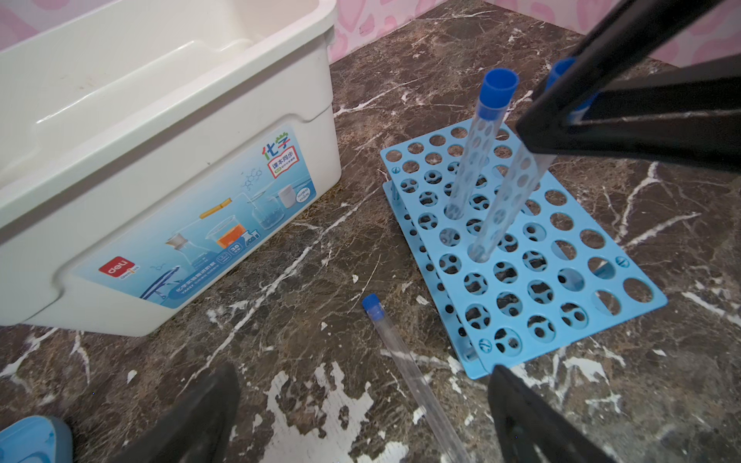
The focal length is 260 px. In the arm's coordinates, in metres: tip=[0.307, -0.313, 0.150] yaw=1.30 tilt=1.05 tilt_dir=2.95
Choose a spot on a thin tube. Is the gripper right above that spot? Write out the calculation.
Thin tube: at (451, 446)
Where the gripper would land: (381, 398)
Gap right in the picture ~ 0.050 m
Gap up in the picture ~ -0.029 m
Picture right, in the arm's axes = (cos(yaw), sin(yaw)) = (cos(1.30), sin(1.30)) = (0.267, 0.964)
Picture up, in the arm's axes = (-sin(yaw), cos(yaw)) = (-0.964, 0.267)
Move = gap right * picture right + gap up * picture up = 0.050 * (0.267, 0.964) + (-0.029) * (-0.964, 0.267) = (0.041, 0.040) m
New position = tip + move = (0.307, -0.313) + (0.041, 0.040) = (0.348, -0.273) m
Distance to move = sqrt(0.041**2 + 0.040**2) = 0.057 m
Lined up (within 0.02 m)? 0.057 >= 0.02, so no
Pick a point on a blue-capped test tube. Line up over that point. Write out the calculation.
Blue-capped test tube: at (500, 79)
Where the gripper would land: (381, 398)
Gap right in the picture ~ 0.076 m
Gap up in the picture ~ 0.123 m
Picture right, in the arm's axes = (cos(yaw), sin(yaw)) = (cos(1.30), sin(1.30)) = (0.267, 0.964)
Picture up, in the arm's axes = (-sin(yaw), cos(yaw)) = (-0.964, 0.267)
Move = gap right * picture right + gap up * picture up = 0.076 * (0.267, 0.964) + 0.123 * (-0.964, 0.267) = (-0.098, 0.106) m
New position = tip + move = (0.307, -0.313) + (-0.098, 0.106) = (0.209, -0.207) m
Distance to move = sqrt((-0.098)**2 + 0.106**2) = 0.144 m
Already lined up (within 0.02 m)? 0.144 >= 0.02, so no
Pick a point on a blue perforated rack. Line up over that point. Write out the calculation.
Blue perforated rack: at (559, 285)
Where the gripper would land: (381, 398)
Gap right in the picture ~ 0.127 m
Gap up in the picture ~ 0.058 m
Picture right, in the arm's axes = (cos(yaw), sin(yaw)) = (cos(1.30), sin(1.30)) = (0.267, 0.964)
Picture up, in the arm's axes = (-sin(yaw), cos(yaw)) = (-0.964, 0.267)
Move = gap right * picture right + gap up * picture up = 0.127 * (0.267, 0.964) + 0.058 * (-0.964, 0.267) = (-0.022, 0.138) m
New position = tip + move = (0.307, -0.313) + (-0.022, 0.138) = (0.285, -0.175) m
Distance to move = sqrt((-0.022)**2 + 0.138**2) = 0.140 m
Already lined up (within 0.02 m)? 0.140 >= 0.02, so no
